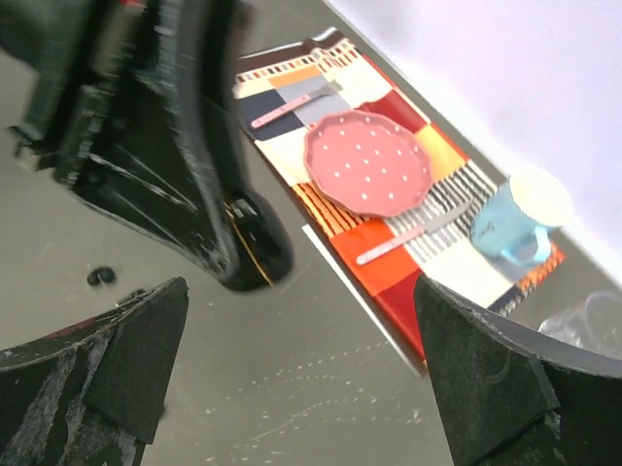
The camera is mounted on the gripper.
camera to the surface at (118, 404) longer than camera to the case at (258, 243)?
nope
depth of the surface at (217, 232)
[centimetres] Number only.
16.7
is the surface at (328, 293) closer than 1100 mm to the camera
yep
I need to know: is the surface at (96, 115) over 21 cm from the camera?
nope
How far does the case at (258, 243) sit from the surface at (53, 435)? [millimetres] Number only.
114
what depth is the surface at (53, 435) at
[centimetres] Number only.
7.0
